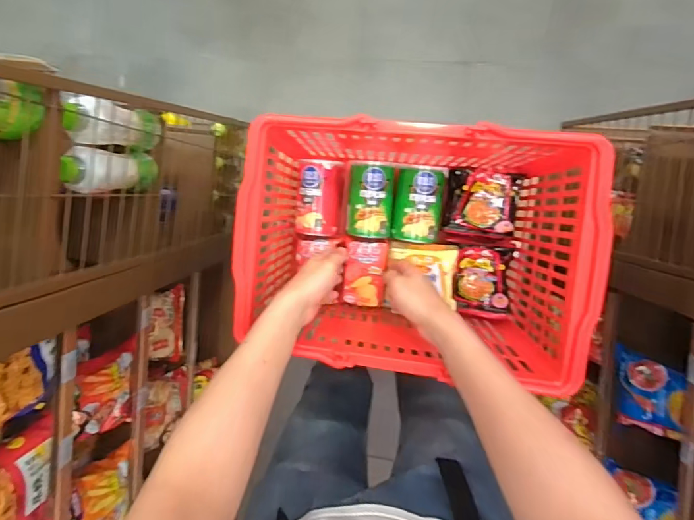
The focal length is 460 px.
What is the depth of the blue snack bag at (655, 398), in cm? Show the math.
Edges: (617, 345), (678, 440)
Physical span ≈ 20.9 cm
Span in the image = √((678 − 617)² + (440 − 345)²) = 113 px
Depth = focal length × physical span / span in the image = 460 × 20.9 / 113 = 85.1 cm
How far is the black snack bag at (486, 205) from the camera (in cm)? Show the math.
Edges: (446, 199), (519, 199)
Physical span ≈ 10.5 cm
Span in the image = 519 − 446 = 73 px
Depth = focal length × physical span / span in the image = 460 × 10.5 / 73 = 66.2 cm
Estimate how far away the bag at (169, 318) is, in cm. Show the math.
Edges: (175, 285), (172, 363)
Physical span ≈ 18.4 cm
Span in the image = √((175 − 172)² + (363 − 285)²) = 78 px
Depth = focal length × physical span / span in the image = 460 × 18.4 / 78 = 108.5 cm
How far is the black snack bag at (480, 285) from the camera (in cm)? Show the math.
Edges: (483, 246), (483, 314)
Physical span ≈ 9.8 cm
Span in the image = 314 − 246 = 68 px
Depth = focal length × physical span / span in the image = 460 × 9.8 / 68 = 66.3 cm
